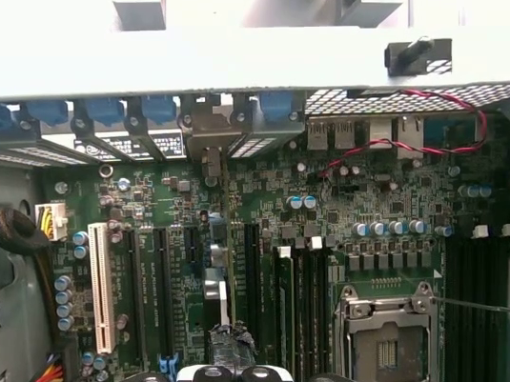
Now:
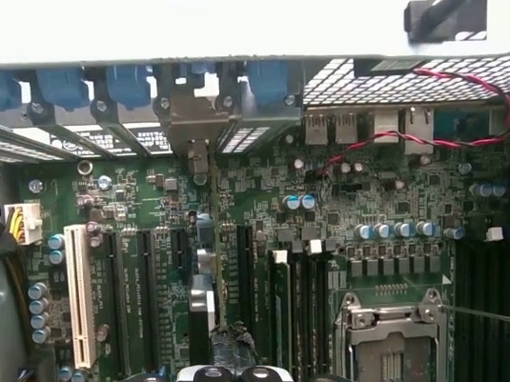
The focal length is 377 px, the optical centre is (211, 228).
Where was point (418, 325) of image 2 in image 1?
[410, 315]
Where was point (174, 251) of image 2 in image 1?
[188, 247]
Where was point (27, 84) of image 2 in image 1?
[71, 103]
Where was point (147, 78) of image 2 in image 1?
[173, 98]
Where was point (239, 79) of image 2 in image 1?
[250, 98]
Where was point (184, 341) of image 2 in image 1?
[196, 330]
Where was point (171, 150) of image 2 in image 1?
[184, 155]
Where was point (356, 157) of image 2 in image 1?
[353, 161]
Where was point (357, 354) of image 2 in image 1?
[354, 342]
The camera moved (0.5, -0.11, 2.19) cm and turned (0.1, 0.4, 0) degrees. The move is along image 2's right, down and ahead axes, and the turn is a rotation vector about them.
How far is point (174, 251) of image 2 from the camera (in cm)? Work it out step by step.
Match in image 1: (188, 247)
Lens distortion: small
With the camera's turn undone = (188, 247) rotated by (-0.1, -0.4, 0) degrees = (185, 248)
Disparity in x = 185 - 174 = 11 px
Pixels from centre = 185 - 211 = -26 px
Depth = (focal length * move right - pixels from centre * move ahead) / disparity = (377 * 0.5 - (-26) * 2.19) / 11 = (188.5 - (-56.94)) / 11 = 245.44 / 11 = 22.3 cm
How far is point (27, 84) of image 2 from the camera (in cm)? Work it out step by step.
Match in image 1: (71, 103)
Lens distortion: small
With the camera's turn undone = (71, 103) rotated by (-0.1, -0.4, 0) degrees = (68, 103)
Disparity in x = 68 - 27 = 41 px
Pixels from centre = 68 - 211 = -143 px
Depth = (focal length * move right - pixels from centre * move ahead) / disparity = (377 * 0.5 - (-143) * 2.19) / 41 = (188.5 - (-313.17)) / 41 = 501.67 / 41 = 12.2 cm
